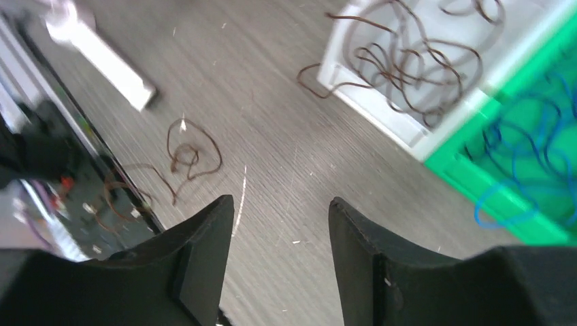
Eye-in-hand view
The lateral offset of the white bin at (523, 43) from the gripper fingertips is 16 cm right.
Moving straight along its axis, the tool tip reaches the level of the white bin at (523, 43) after 10 cm.
